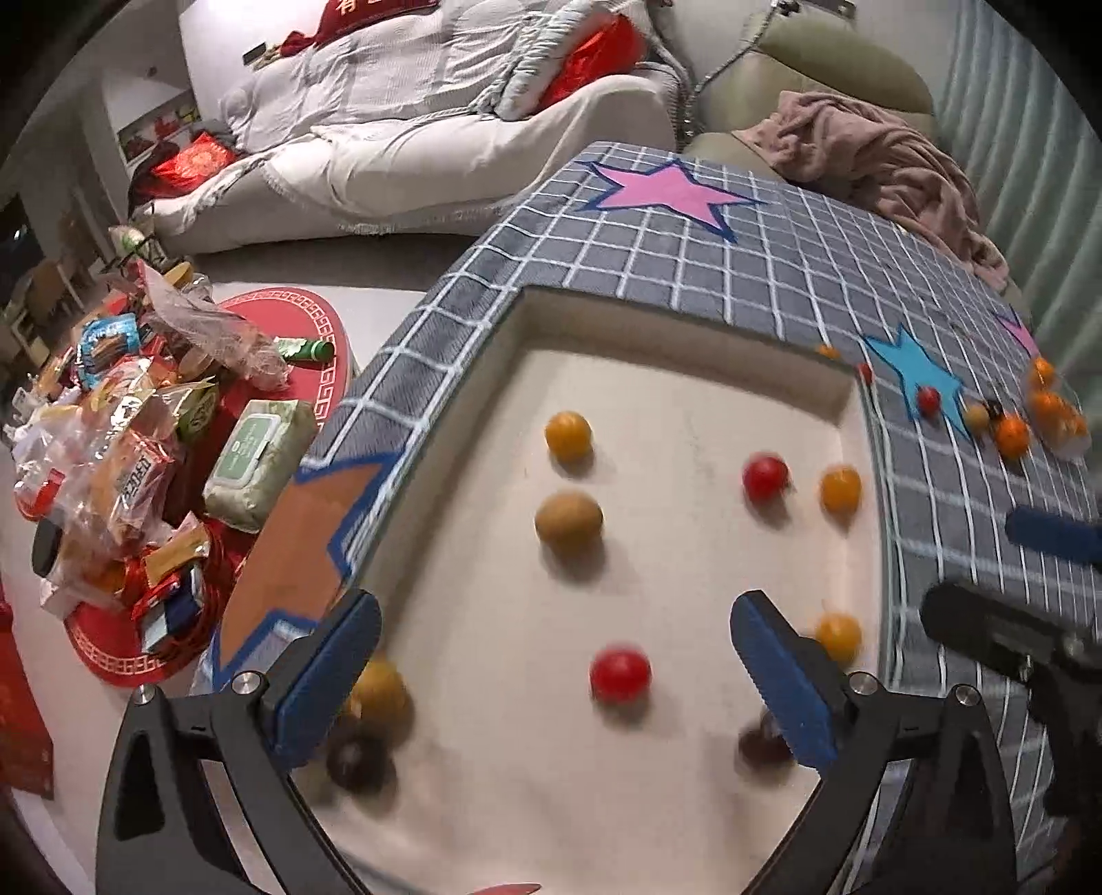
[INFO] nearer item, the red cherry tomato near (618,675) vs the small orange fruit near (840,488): the red cherry tomato
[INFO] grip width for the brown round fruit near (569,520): 2.6 cm
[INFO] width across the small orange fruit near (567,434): 2.1 cm
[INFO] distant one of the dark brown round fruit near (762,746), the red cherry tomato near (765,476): the red cherry tomato
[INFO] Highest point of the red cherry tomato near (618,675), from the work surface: 2.2 cm
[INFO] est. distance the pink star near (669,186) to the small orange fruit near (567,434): 39.3 cm
